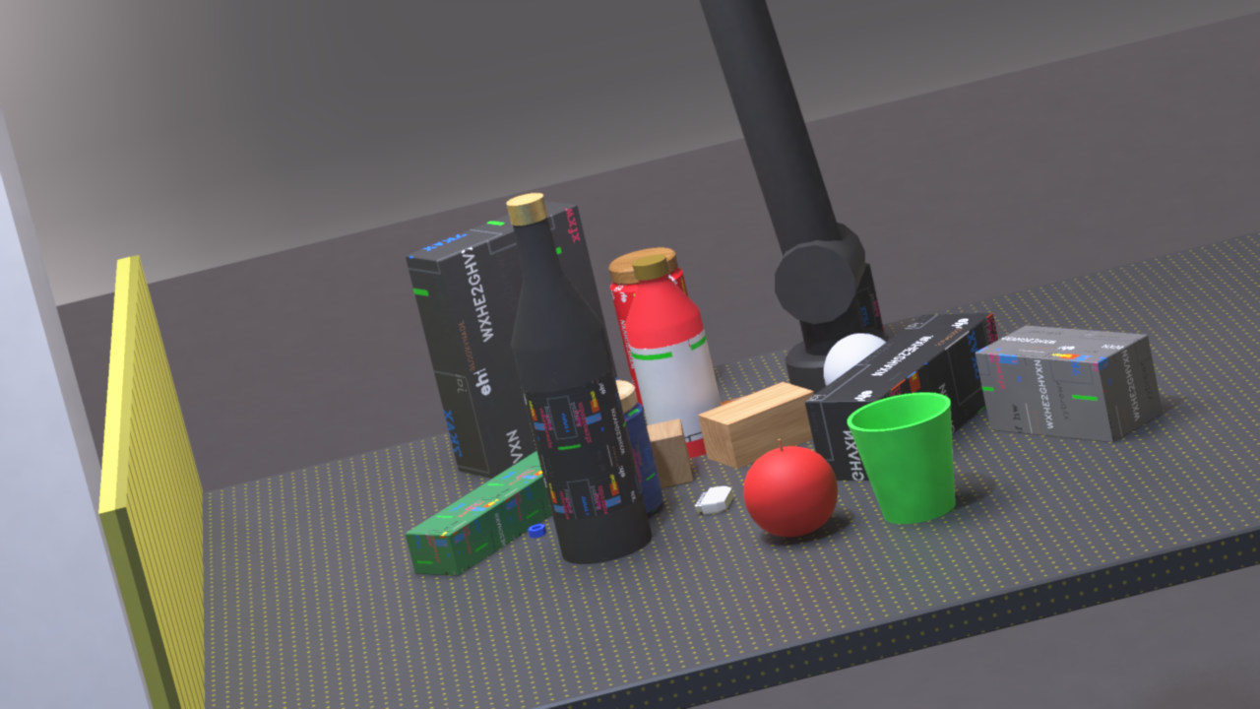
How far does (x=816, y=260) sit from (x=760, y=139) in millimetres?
117

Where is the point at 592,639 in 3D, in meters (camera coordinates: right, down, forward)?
(-0.029, 0.219, 2.960)

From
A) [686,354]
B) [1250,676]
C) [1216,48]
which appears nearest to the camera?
[686,354]

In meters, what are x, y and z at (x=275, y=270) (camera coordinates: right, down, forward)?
(-0.709, -0.168, 7.675)

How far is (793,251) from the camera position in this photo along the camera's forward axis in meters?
3.369

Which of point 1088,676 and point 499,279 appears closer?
point 499,279

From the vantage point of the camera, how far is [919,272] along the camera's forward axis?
6646 millimetres

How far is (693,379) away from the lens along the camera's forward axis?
10.872 feet

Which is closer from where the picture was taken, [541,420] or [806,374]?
[541,420]

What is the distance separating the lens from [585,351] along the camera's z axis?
10.101 ft

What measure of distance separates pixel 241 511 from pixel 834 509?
648 mm

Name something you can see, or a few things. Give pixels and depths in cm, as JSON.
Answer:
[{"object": "cup", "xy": [908, 455], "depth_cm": 302.2}, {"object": "bottle", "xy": [670, 353], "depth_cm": 330.3}]

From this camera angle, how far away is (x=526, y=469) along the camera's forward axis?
328.1 cm

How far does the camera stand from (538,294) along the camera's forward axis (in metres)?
3.077

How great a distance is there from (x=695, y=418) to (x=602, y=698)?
1.692 feet

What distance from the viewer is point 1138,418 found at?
314.4 cm

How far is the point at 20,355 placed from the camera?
13.932ft

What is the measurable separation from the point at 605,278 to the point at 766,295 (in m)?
0.449
